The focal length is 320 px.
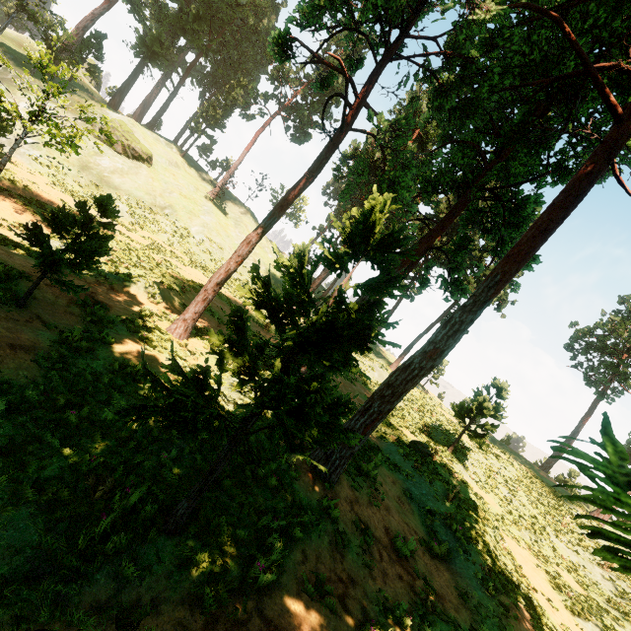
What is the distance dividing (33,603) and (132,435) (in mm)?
3030

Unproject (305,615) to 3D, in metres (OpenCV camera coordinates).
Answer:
(-0.18, 5.27, 5.54)

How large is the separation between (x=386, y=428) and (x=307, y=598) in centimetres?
1440

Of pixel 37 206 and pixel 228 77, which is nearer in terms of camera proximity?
pixel 37 206

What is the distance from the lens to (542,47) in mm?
10469

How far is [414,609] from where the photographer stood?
750cm

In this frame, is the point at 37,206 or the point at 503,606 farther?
the point at 37,206

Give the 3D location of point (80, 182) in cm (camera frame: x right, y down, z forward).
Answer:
(-2235, -1260, 2998)

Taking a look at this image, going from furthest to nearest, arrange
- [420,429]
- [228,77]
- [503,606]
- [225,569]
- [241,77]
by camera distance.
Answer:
[228,77]
[241,77]
[420,429]
[503,606]
[225,569]

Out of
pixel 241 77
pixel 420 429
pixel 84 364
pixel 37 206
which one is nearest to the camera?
pixel 84 364

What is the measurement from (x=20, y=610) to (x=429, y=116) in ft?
75.1

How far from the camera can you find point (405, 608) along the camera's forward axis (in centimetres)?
693

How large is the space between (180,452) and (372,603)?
206 inches

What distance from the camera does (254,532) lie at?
611cm

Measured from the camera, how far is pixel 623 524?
108 cm

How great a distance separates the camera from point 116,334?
945cm

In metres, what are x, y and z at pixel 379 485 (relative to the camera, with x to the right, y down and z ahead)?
(2.42, 6.48, 12.02)

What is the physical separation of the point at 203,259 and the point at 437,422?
1114 inches

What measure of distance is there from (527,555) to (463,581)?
34.0 ft

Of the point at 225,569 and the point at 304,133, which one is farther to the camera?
the point at 304,133

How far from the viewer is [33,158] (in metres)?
27.4

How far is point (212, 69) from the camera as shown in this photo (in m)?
60.0

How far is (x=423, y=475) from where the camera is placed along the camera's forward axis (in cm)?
1455
